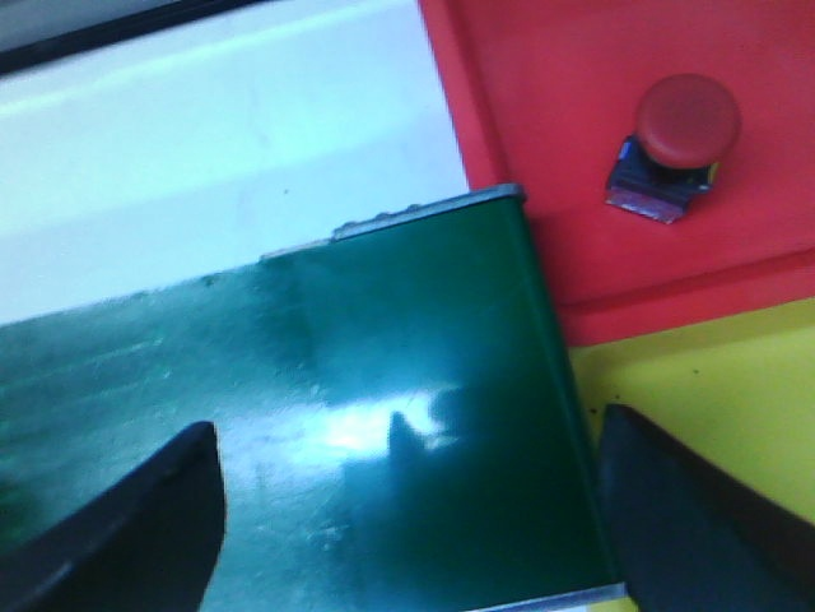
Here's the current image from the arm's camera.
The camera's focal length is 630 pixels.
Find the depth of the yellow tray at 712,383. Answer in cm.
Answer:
Approx. 29.8 centimeters.
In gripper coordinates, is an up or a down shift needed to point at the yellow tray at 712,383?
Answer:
Down.
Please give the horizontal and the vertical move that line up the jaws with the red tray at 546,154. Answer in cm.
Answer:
Right 7.0 centimeters, up 2.2 centimeters.
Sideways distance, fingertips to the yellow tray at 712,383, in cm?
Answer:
Right 14.2 centimeters.
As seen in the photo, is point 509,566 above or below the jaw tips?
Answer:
Below.
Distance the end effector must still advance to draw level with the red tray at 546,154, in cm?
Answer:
Approx. 23.5 centimeters.
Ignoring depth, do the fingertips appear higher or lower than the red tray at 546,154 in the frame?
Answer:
Lower.
